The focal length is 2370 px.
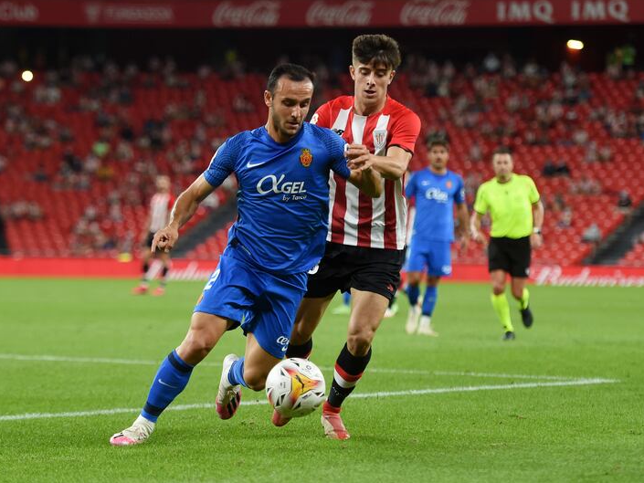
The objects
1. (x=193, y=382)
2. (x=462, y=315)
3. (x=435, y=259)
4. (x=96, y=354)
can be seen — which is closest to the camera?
(x=193, y=382)

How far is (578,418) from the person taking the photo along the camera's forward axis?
15993 mm

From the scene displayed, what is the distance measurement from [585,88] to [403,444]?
66.0 meters

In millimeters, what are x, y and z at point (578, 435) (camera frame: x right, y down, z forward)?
(1568, 1189, 14501)

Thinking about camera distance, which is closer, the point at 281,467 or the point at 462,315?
the point at 281,467

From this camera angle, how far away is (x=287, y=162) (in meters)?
14.0

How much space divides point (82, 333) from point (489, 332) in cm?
546

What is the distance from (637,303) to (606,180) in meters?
26.4

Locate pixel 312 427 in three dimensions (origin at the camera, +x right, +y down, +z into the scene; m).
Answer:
(-0.06, 1.22, 15.57)

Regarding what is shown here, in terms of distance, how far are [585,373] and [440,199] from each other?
10136 millimetres

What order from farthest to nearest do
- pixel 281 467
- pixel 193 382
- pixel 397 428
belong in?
pixel 193 382
pixel 397 428
pixel 281 467

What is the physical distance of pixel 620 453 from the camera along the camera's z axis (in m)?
13.2

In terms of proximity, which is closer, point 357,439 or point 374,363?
point 357,439

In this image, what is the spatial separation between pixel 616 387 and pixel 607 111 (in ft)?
191

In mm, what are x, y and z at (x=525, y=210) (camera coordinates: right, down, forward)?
(2567, -391, 29911)

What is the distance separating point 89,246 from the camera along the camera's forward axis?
77.3 m

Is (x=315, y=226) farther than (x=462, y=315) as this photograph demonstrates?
No

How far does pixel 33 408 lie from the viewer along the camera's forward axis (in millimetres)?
17369

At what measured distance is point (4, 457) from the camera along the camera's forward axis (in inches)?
512

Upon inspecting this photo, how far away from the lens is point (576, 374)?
71.3 ft

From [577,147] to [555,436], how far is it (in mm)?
61543

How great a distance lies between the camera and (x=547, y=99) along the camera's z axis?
7959 cm

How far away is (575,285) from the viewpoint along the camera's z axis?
6150 cm
